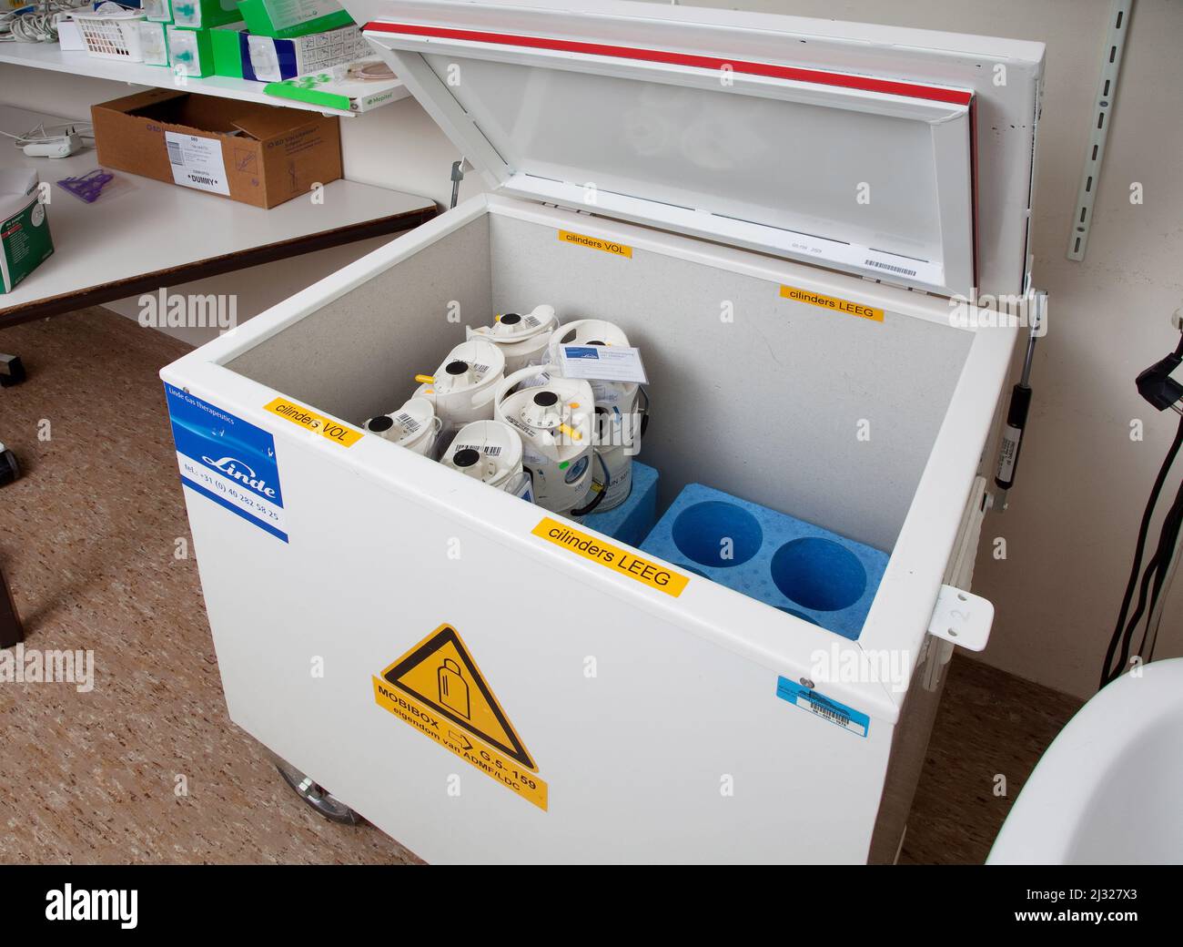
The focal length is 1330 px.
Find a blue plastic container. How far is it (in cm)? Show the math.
Position in the image: (770, 556)
Edges: (662, 519), (874, 595)
Span in pixels = √((874 - 662)² + (595 - 519)²) = 225 px
Actual span ≈ 31.5 cm
Depth = focal length · actual span / span in pixels = 1330 · 31.5 / 225 = 186.2 cm
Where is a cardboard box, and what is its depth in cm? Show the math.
Position in the image: (217, 143)
Edges: (95, 127), (338, 160)
Span in pixels = √((338 - 95)² + (160 - 127)²) = 245 px
Actual span ≈ 46.1 cm
Depth = focal length · actual span / span in pixels = 1330 · 46.1 / 245 = 250.3 cm
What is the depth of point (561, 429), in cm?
179.0
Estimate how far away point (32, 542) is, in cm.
250.5
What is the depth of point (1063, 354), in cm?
191.3
